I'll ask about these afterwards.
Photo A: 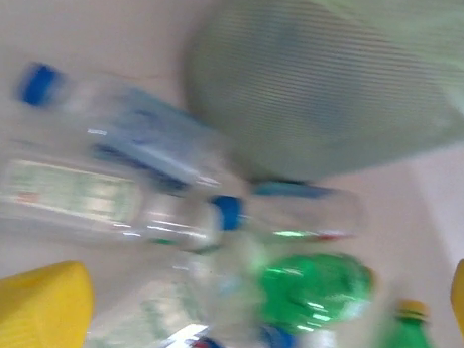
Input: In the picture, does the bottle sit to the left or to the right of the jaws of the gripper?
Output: left
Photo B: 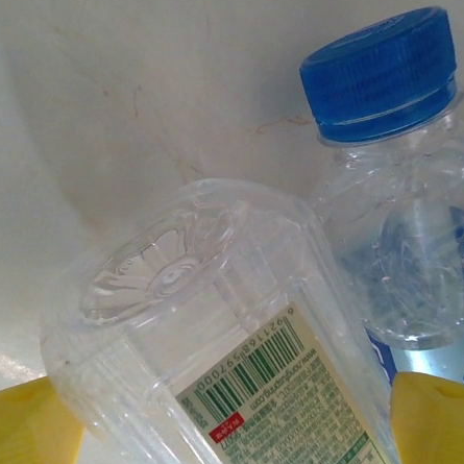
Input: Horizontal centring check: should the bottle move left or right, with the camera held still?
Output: left
